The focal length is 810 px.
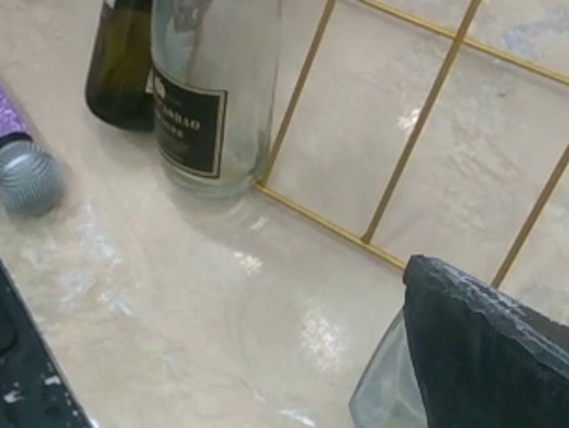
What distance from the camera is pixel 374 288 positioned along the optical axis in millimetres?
566

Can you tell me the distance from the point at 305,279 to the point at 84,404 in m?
0.174

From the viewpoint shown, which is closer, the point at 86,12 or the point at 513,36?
the point at 513,36

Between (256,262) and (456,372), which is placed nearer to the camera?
(456,372)

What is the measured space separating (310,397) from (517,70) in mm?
289

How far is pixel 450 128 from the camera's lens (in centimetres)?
61.3

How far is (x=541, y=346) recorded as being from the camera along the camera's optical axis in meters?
0.106

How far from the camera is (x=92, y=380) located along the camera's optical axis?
1.817 feet

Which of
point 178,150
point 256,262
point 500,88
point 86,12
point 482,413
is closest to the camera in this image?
point 482,413

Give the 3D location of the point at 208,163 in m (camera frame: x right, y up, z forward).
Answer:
(-0.052, 0.034, 0.539)

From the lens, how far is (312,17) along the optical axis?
2.188 ft

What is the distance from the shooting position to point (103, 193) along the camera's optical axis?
2.021 feet

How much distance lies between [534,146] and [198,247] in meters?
0.249

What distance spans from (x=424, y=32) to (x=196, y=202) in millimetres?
224

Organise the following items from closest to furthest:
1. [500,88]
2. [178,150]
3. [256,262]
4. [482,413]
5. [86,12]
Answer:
1. [482,413]
2. [178,150]
3. [256,262]
4. [500,88]
5. [86,12]

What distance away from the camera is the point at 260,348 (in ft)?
1.820

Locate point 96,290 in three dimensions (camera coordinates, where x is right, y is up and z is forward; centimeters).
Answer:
(-13.8, -5.6, 58.2)

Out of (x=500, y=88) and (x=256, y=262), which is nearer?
(x=256, y=262)

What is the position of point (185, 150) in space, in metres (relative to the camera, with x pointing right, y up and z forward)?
(-0.067, 0.042, 0.534)

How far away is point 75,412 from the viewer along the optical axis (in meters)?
0.544

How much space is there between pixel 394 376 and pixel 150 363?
25.5cm

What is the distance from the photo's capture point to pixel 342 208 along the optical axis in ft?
1.947

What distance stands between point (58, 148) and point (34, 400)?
0.664ft
